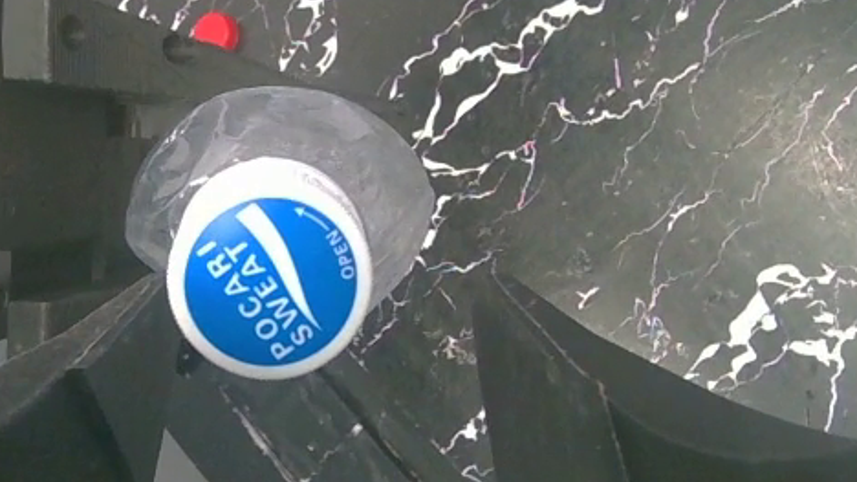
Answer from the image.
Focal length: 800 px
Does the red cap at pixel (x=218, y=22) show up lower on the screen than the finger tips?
No.
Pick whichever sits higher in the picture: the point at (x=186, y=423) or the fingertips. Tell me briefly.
In the picture, the fingertips appear higher than the point at (x=186, y=423).
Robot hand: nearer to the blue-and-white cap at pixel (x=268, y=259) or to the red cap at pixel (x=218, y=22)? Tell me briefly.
My pick is the blue-and-white cap.
